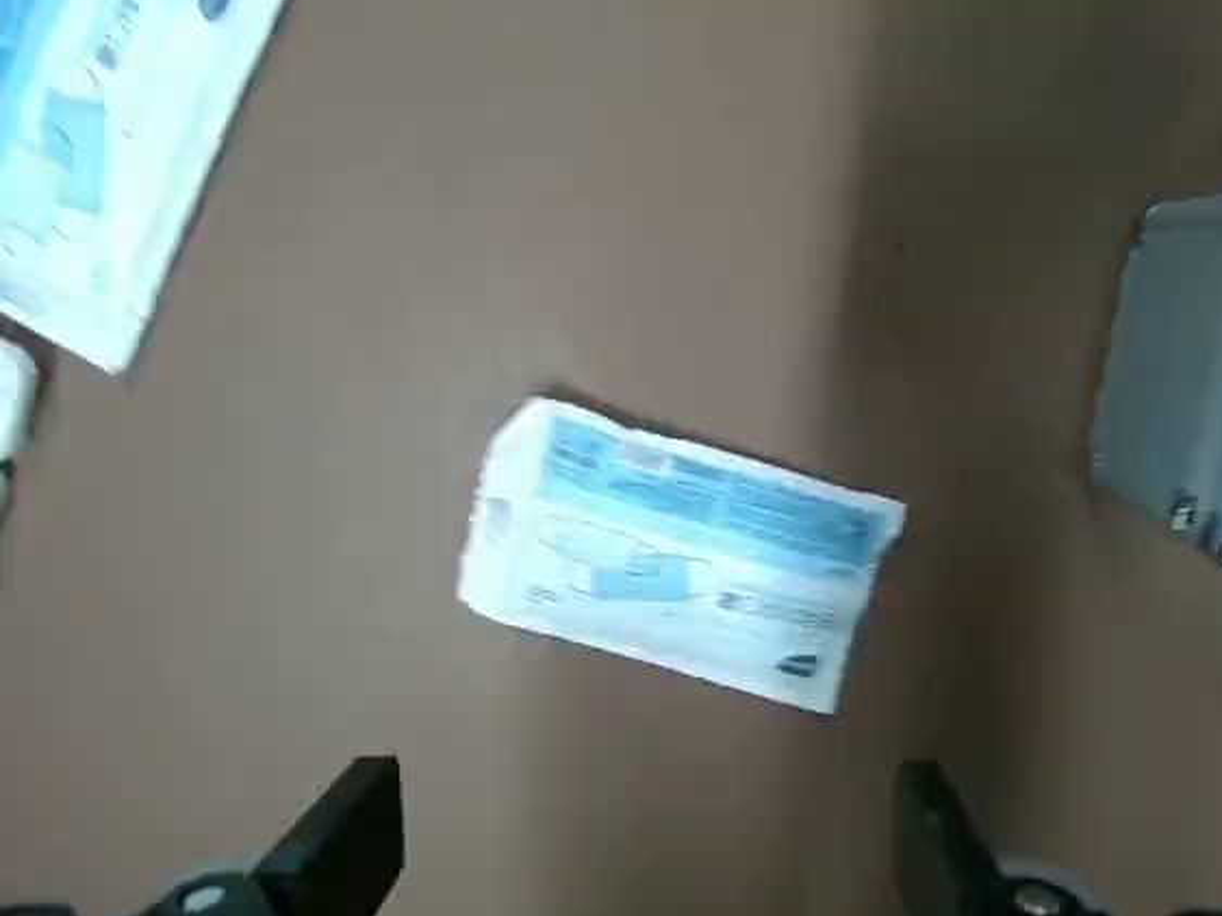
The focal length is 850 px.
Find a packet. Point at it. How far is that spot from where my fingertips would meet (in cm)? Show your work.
Where the fingertips would meet: at (653, 771), depth ≈ 15.6 cm
Packet: at (682, 550), depth ≈ 50.0 cm
Ahead = object depth - fingertip depth = 50.0 - 15.6 = 34.4 cm
Right of the fingertips ≈ -0.1 cm
Down from the fingertips ≈ -2.0 cm
Total distance = √(ahead² + right² + down²) = √(34.4² + (-0.1)² + (-2.0)²) = 34.5 cm
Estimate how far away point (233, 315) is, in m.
0.484
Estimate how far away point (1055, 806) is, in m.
0.559
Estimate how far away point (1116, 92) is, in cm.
44.2
